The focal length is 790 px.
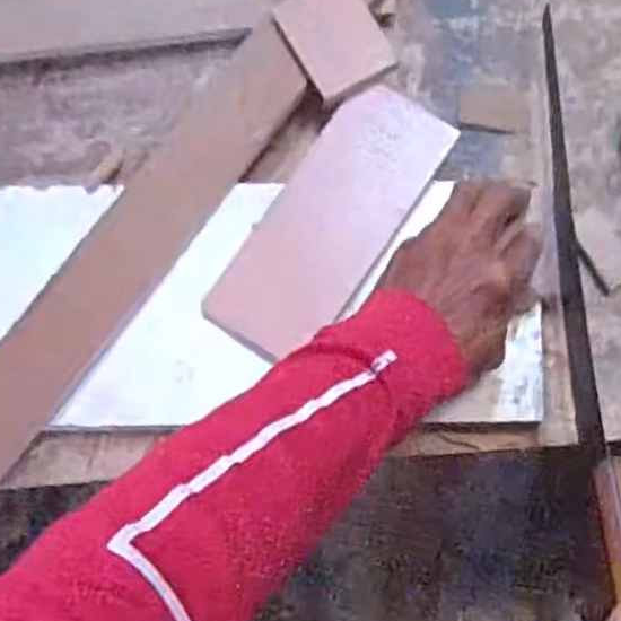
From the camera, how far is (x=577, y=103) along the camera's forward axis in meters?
0.534

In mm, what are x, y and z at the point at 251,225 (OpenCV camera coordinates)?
(-34, -50, 522)

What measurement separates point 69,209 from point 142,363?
0.112 metres

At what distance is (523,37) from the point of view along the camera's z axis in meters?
0.554

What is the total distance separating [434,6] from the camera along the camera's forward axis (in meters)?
0.574

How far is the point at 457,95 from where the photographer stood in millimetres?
551

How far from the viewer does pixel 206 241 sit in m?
0.526

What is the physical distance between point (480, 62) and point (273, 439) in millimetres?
341

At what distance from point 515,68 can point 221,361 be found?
27.9 cm

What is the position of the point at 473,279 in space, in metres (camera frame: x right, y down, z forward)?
(0.088, -0.015, 0.416)

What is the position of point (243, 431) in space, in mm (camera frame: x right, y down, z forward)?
(-26, 52, 331)

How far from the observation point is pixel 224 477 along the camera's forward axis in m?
0.305

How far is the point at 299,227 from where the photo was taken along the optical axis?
0.516m

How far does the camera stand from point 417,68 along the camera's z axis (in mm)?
561

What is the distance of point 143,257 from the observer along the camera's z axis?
537mm

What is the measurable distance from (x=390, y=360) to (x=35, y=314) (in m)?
0.253
